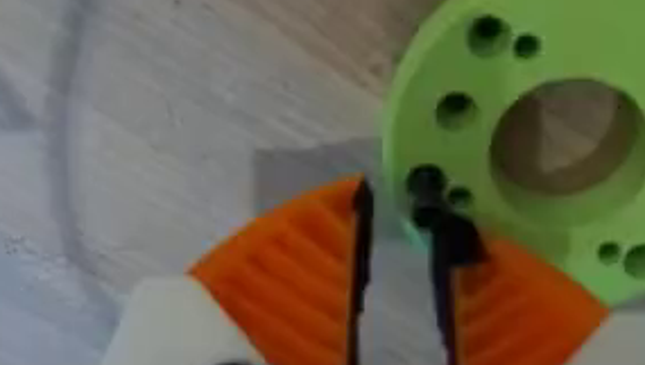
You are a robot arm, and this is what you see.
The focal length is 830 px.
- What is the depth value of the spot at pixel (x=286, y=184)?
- Around 223 millimeters.
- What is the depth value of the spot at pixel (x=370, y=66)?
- Around 208 millimeters.
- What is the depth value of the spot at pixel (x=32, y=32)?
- Around 216 millimeters.
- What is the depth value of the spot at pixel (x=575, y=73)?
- Around 183 millimeters.
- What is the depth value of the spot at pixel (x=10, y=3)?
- Around 214 millimeters.
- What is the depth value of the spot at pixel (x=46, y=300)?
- Around 248 millimeters.
